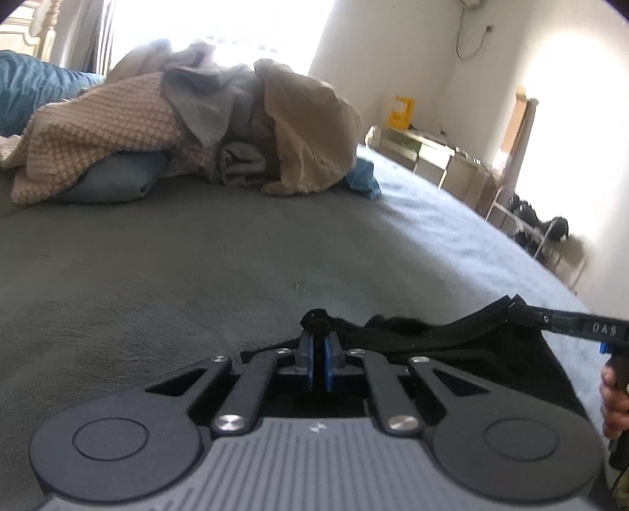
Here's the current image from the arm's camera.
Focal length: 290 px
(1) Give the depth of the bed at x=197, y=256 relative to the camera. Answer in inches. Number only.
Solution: 10.7
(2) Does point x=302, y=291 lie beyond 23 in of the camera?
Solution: no
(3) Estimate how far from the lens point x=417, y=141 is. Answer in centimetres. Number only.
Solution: 207.0
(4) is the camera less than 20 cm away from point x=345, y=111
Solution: no
